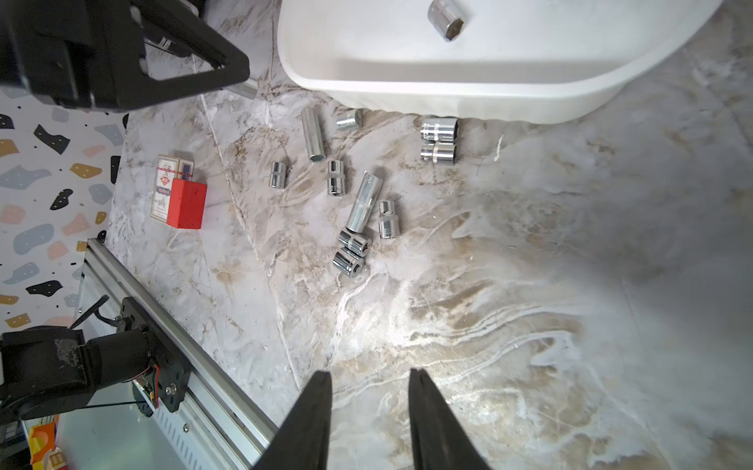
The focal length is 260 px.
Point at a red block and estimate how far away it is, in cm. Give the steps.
Pixel: (189, 193)
Endpoints: (183, 228), (190, 181)
Size in the image = sqrt((190 - 183)^2 + (228 - 181)^2) = 48 px
Actual size ≈ 5.8 cm
Depth = focal length * actual size / size in the image = 260 * 5.8 / 48 = 31.4 cm
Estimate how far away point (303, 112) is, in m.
0.264
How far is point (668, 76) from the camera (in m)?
0.152
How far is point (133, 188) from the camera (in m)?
0.460
